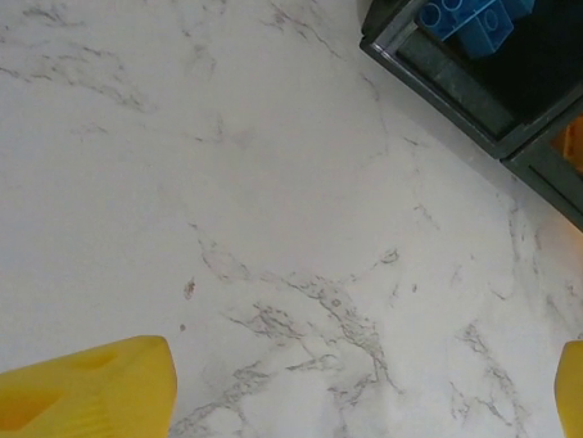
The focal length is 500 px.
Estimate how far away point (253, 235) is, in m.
0.236
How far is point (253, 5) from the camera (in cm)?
24.1
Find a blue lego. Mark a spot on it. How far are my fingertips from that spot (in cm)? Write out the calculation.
Where the fingertips would meet: at (365, 365), depth ≈ 9.5 cm
Blue lego: at (488, 30), depth ≈ 31.9 cm
Forward = object depth − fingertip depth = 31.9 − 9.5 = 22.4 cm
Right of the fingertips ≈ 8.1 cm
Down from the fingertips ≈ -14.3 cm
Distance = √(forward² + right² + down²) = √(22.4² + 8.1² + (-14.3)²) = 27.8 cm
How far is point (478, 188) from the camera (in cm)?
34.1
